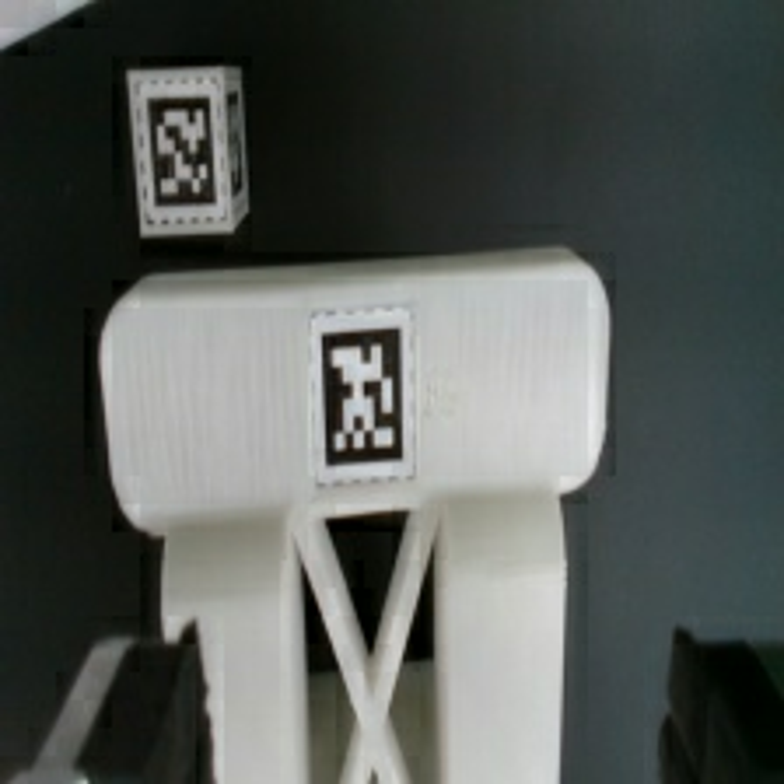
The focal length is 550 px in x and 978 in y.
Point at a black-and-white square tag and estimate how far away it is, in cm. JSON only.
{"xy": [362, 362], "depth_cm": 13.8}
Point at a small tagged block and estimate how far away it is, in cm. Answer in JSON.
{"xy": [187, 124], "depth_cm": 18.2}
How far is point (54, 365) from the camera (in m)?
0.22
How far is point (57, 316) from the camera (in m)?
0.22
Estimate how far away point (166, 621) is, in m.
0.14
